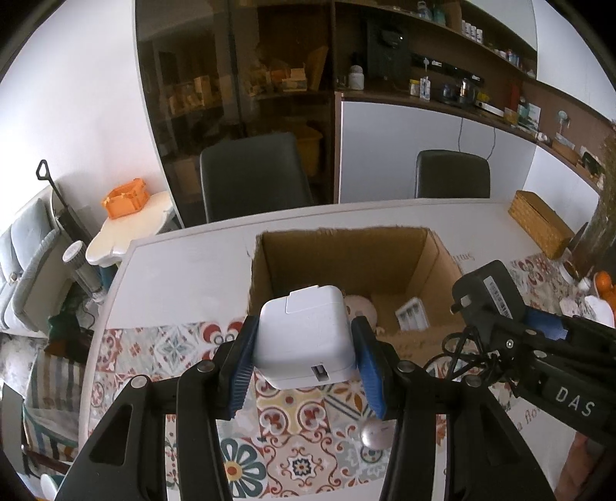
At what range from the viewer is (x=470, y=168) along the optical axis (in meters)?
0.63

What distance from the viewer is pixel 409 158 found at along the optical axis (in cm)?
99.4

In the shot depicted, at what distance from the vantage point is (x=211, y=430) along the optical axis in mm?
46

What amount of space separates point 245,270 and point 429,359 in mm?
362

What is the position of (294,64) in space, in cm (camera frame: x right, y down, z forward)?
(-5.2, -90.5, 80.8)

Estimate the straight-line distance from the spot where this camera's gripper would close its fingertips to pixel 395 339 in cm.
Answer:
10.6

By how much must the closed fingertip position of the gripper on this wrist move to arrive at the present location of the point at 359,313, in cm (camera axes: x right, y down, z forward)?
(8.0, 4.1, 20.8)

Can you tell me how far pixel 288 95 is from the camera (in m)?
0.89

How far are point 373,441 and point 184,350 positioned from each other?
0.32 meters

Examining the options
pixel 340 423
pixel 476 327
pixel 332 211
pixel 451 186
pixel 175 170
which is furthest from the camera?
pixel 175 170

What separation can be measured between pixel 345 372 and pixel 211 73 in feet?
3.84

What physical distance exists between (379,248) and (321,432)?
26.0 cm

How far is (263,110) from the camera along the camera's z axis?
0.92 metres

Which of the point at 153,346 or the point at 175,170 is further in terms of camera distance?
the point at 175,170

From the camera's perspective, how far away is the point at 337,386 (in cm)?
29.7

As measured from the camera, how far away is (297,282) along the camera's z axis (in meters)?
0.35

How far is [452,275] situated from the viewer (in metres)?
0.25

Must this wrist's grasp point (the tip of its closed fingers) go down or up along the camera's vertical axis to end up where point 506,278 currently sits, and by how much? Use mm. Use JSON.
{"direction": "up", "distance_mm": 24}

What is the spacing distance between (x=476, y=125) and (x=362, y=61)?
0.71 m

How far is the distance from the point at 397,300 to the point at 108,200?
5.237 ft

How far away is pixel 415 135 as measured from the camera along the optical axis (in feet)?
2.98

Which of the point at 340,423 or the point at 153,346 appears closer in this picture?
the point at 340,423

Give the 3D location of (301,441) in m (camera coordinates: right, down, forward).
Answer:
(-0.006, 0.231, 0.243)

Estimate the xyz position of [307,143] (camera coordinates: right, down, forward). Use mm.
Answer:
(9, -579, 1056)

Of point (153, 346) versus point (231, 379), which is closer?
point (231, 379)

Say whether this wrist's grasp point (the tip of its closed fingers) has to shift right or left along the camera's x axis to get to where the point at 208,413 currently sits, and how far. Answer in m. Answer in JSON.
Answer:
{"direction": "left", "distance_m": 0.027}

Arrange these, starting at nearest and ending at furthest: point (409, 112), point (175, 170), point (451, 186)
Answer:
point (451, 186), point (409, 112), point (175, 170)
